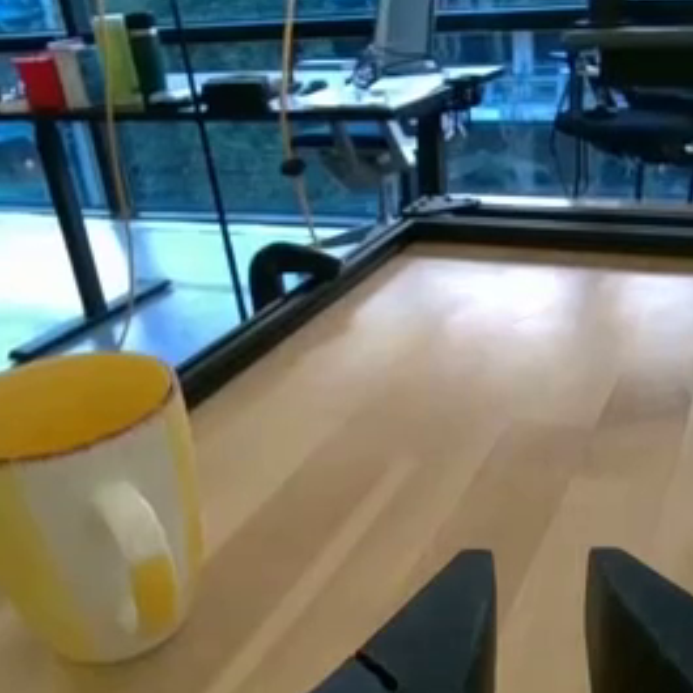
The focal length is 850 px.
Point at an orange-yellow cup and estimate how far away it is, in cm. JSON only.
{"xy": [77, 492], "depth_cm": 27.7}
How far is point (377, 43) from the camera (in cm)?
262.0
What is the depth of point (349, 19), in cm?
299.7
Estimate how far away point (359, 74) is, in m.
2.413
